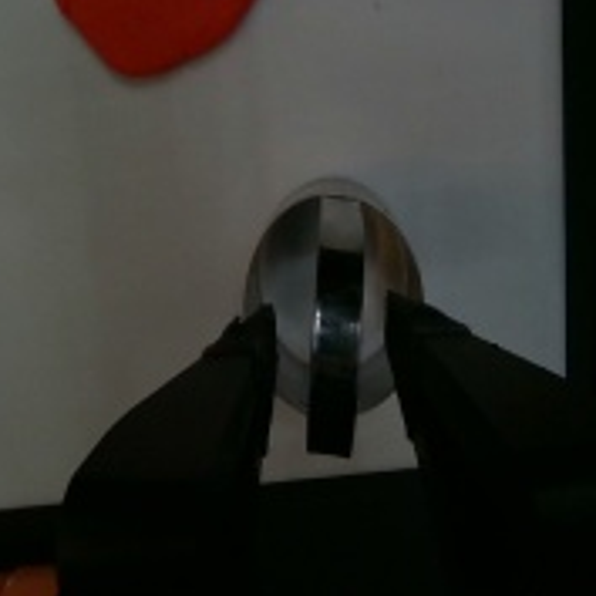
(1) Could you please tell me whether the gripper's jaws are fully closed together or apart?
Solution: Apart, with a gap between
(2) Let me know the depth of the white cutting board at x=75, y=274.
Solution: roughly 19.9 cm
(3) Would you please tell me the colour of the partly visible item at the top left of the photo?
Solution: It is red.
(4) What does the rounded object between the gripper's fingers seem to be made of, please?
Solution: It seems to be made of shiny metal.
